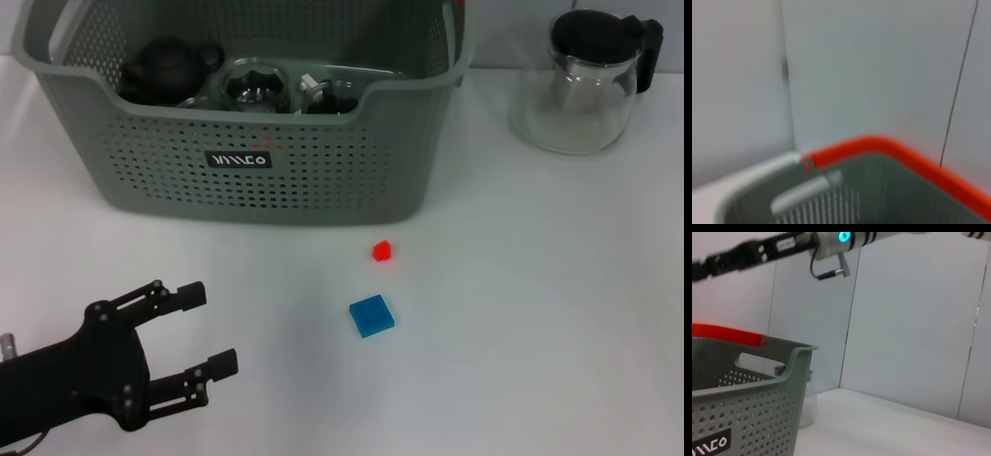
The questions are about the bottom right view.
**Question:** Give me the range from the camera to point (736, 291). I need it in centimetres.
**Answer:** Somewhere near 57.8 cm.

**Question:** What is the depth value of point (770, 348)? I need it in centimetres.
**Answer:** Approximately 46.5 cm.

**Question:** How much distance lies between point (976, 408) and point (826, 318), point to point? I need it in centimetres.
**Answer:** About 52.0 cm, straight-line.

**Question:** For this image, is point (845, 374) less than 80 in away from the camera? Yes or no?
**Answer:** yes

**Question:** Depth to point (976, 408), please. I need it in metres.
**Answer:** Estimated at 0.840 m.

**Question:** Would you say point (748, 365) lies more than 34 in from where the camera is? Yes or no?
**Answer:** no

